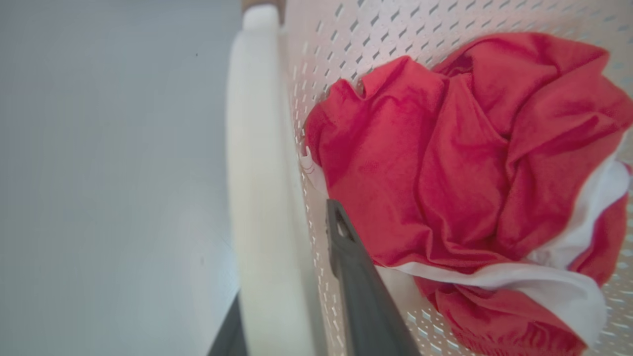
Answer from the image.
Q: distance from camera to the spot at pixel x=75, y=67? No need to be exact.
A: Around 8 inches
Q: distance from camera to the spot at pixel x=387, y=60? No need to be exact.
A: Around 7 inches
Q: distance from camera to the spot at pixel x=400, y=243? No need to be exact.
A: Around 7 inches
